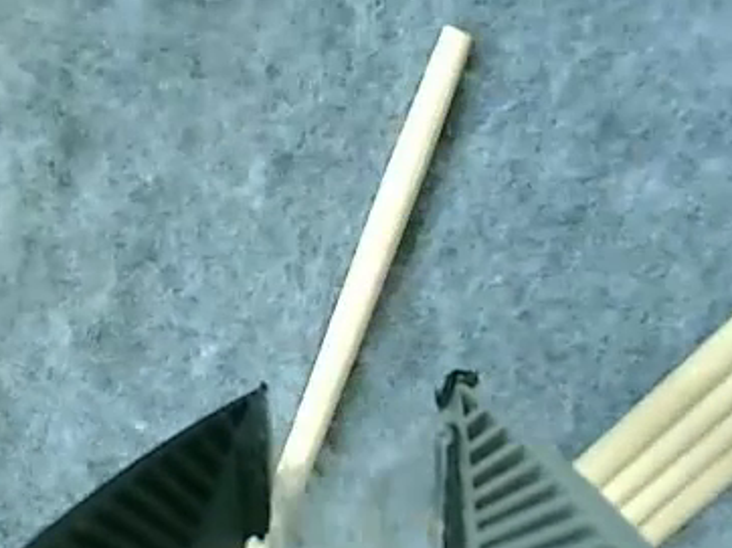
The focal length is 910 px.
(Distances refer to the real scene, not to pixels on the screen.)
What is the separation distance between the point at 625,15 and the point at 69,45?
3.11 inches

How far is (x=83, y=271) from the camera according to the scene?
0.473ft

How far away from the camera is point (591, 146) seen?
0.452ft

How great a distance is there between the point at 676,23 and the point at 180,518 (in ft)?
0.308

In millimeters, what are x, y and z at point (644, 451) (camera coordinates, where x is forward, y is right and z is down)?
(155, 46, 29)

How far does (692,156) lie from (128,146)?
0.275ft

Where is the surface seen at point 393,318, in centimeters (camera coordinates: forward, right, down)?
(14.9, 0.4, 0.7)

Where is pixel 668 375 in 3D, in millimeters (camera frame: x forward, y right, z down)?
(152, 48, 16)

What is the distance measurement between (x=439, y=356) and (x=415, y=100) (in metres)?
0.043

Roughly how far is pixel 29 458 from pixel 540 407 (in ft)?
0.294

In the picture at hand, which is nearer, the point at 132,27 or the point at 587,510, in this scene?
the point at 587,510

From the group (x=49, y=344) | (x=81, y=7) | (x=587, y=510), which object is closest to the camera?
(x=587, y=510)

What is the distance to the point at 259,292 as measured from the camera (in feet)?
0.480

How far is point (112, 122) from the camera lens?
0.443 feet

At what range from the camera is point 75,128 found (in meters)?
0.135

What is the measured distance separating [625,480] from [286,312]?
0.064 metres

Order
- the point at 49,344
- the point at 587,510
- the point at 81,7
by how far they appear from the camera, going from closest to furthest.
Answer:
the point at 587,510
the point at 81,7
the point at 49,344

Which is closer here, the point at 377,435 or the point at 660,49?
the point at 660,49

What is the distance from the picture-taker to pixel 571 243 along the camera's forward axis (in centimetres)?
14.4

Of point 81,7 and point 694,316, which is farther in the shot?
point 694,316

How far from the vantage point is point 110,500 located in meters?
0.103

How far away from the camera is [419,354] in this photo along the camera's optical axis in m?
0.151

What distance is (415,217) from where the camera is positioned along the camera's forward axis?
0.465ft
